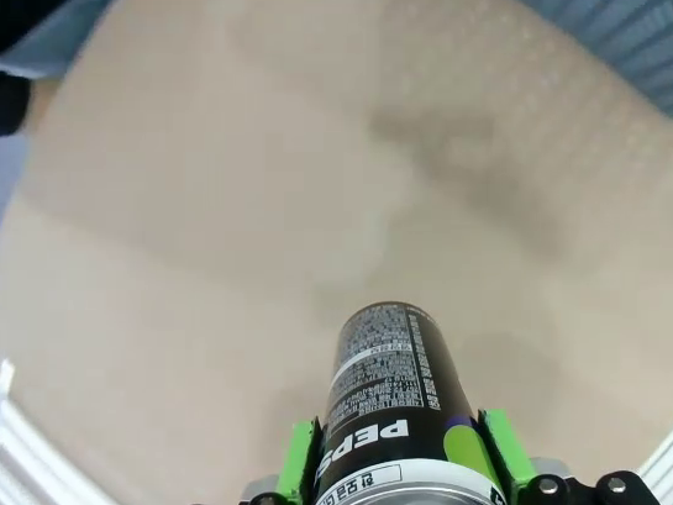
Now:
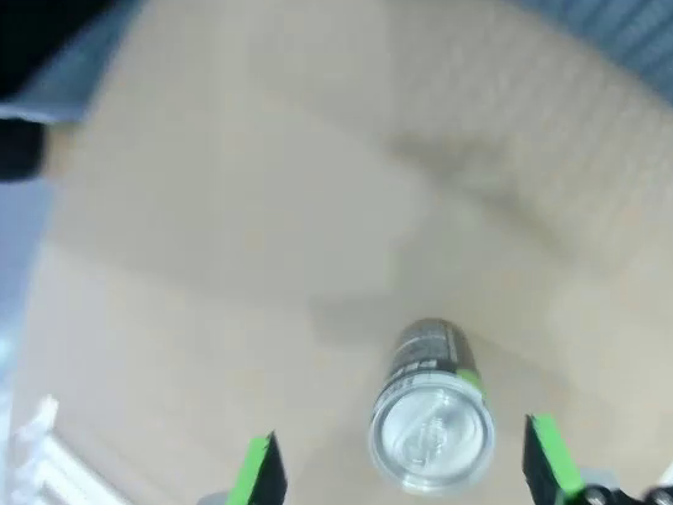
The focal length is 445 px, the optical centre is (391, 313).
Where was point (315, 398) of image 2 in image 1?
[273, 379]
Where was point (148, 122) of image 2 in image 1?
[126, 86]
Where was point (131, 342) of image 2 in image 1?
[93, 310]
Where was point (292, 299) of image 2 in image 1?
[256, 276]
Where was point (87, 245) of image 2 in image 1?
[55, 207]
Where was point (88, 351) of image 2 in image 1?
[50, 316]
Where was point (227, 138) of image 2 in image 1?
[204, 107]
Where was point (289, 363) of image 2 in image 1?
[249, 342]
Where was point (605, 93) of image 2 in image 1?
[596, 93]
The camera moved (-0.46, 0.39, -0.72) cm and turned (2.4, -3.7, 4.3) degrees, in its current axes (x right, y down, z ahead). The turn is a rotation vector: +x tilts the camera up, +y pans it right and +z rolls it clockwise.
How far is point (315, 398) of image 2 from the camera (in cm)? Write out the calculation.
Same point in image 1: (273, 379)
Lens distortion: small
Corrected for the turn = (273, 379) rotated by (-2.4, 3.7, -4.3) degrees = (308, 405)
Parallax in x = 308 - 315 = -7 px, too small to triangulate
Depth by eye: about 33.4 cm
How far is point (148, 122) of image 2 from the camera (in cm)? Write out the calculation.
Same point in image 1: (126, 86)
Lens distortion: too large to triangulate
Depth by eye: about 30.3 cm
